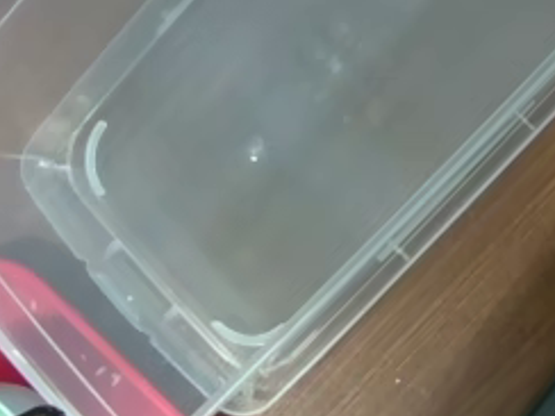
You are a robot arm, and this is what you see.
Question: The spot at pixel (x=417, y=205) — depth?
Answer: 249 millimeters.

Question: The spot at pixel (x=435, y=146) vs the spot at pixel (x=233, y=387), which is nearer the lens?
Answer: The spot at pixel (x=233, y=387).

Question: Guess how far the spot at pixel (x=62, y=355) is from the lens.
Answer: 312 millimeters.

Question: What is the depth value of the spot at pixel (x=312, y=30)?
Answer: 365 millimeters.

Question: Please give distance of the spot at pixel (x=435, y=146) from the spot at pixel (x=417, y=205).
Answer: 100 millimeters.

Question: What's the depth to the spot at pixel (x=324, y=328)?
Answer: 362 millimeters.

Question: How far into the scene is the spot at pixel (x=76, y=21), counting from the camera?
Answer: 360 millimeters.

